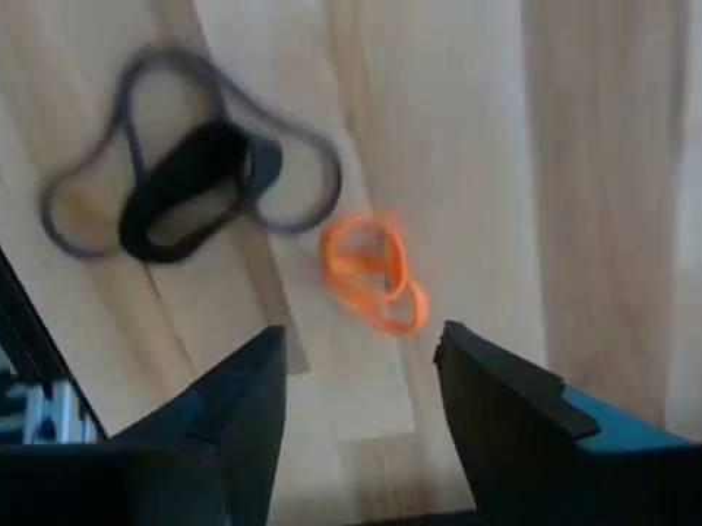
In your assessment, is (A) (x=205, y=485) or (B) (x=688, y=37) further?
(B) (x=688, y=37)

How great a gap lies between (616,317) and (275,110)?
0.136m

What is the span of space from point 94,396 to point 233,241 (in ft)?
0.308

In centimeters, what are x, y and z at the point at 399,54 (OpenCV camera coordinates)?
(1.4, -5.9, 13.4)

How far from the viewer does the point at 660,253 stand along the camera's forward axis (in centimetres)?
16.1

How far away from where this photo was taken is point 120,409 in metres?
0.189

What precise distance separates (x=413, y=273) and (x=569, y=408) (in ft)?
0.317

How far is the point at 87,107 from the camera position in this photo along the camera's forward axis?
0.454 feet

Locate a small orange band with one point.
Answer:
[375,273]

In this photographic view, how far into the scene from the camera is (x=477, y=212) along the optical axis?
0.154 meters

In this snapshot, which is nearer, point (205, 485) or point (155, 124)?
point (205, 485)

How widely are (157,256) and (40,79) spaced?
2.47 inches

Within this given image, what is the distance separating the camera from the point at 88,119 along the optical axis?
0.140m

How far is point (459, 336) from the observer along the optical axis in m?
0.098

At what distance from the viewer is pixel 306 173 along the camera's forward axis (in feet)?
0.485

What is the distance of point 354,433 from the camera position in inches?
7.64

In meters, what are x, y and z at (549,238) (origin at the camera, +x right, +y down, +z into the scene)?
(0.064, -0.008, 0.158)

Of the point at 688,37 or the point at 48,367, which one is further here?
the point at 48,367
